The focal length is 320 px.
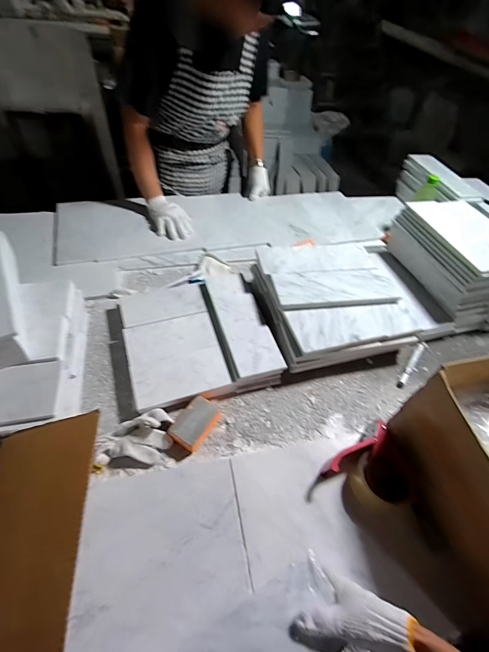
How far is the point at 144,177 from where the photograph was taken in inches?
39.57

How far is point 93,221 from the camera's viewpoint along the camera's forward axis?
1.018 m

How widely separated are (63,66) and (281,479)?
1891mm

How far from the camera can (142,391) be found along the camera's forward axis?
2.075 ft

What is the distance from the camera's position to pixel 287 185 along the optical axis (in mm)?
2110

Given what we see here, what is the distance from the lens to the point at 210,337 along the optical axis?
734mm

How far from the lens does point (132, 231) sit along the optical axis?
1009 millimetres

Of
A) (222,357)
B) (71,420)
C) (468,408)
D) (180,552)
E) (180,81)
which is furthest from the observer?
(180,81)

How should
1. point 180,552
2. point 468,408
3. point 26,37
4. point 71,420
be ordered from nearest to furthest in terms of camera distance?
point 71,420 < point 180,552 < point 468,408 < point 26,37

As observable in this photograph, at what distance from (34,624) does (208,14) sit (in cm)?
120.3

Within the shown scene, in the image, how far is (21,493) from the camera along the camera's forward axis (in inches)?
16.08

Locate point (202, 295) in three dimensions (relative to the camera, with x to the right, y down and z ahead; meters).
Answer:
(-0.105, -0.077, 0.812)

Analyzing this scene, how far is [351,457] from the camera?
0.588 metres

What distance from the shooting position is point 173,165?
3.607ft

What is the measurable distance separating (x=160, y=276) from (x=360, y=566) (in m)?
0.777

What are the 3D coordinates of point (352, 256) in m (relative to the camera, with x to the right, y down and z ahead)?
(0.285, -0.184, 0.852)

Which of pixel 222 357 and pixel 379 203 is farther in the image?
pixel 379 203

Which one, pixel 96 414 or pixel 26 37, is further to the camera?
pixel 26 37

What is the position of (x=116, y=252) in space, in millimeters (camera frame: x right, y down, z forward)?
(-372, -214, 944)

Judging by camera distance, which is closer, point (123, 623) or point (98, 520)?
point (123, 623)

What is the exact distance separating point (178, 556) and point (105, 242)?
32.52 inches

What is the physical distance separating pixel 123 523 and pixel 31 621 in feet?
0.656

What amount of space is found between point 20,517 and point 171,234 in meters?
0.789
